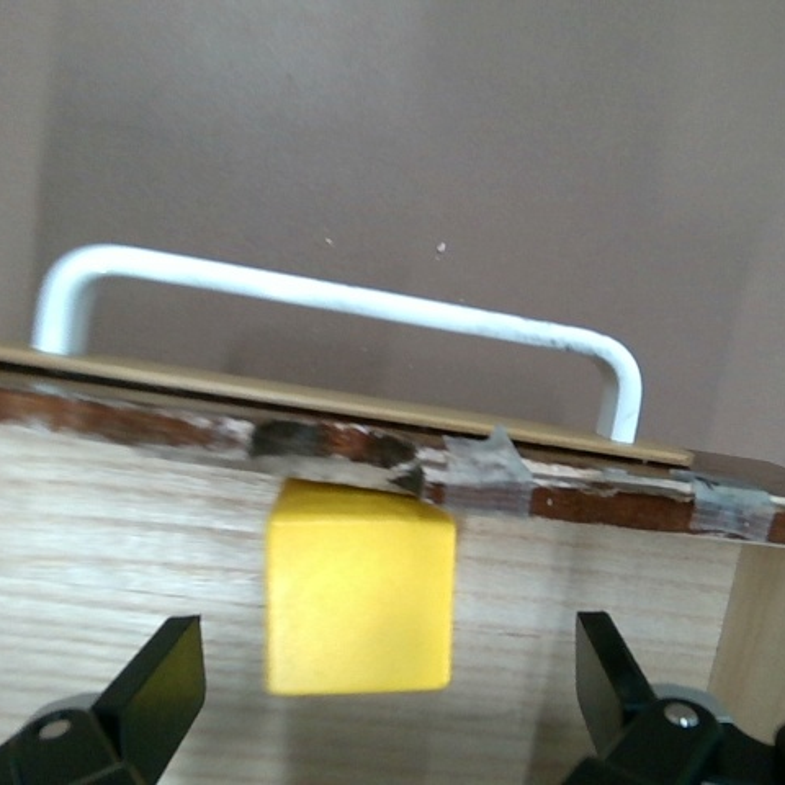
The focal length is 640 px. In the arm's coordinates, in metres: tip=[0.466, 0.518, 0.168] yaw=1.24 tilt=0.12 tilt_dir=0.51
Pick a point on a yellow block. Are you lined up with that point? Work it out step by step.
Yellow block: at (358, 586)
Going straight down, the gripper lands at: (390, 625)
Error right in the image ≈ -0.007 m
Error up in the image ≈ 0.014 m
Image right, in the arm's axes = (cos(yaw), sin(yaw)) = (cos(1.24), sin(1.24)) = (0.325, 0.946)
Image up, in the arm's axes = (-sin(yaw), cos(yaw)) = (-0.946, 0.325)
Move = error right × image right + error up × image up = -0.007 × (0.325, 0.946) + 0.014 × (-0.946, 0.325) = (-0.016, -0.002) m
New position = tip + move = (0.466, 0.518) + (-0.016, -0.002) = (0.450, 0.516) m
Distance to move = √((-0.016)² + (-0.002)²) = 0.016 m
Lined up (within 0.02 m)? 0.016 < 0.02, so yes
